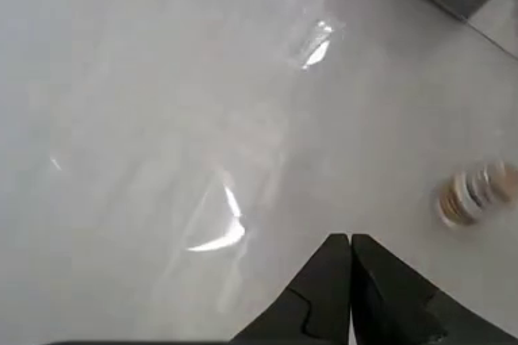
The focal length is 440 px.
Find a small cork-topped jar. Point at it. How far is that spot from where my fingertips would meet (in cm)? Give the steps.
Where the fingertips would meet: at (353, 256), depth ≈ 11.0 cm
Small cork-topped jar: at (482, 188), depth ≈ 30.0 cm
Ahead = object depth - fingertip depth = 30.0 - 11.0 = 19.0 cm
Right of the fingertips ≈ 10.6 cm
Down from the fingertips ≈ -1.3 cm
Straight-line distance = √(ahead² + right² + down²) = √(19.0² + 10.6² + (-1.3)²) = 21.8 cm
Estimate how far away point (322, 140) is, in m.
0.32
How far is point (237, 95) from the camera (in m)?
0.30
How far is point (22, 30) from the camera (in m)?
0.26
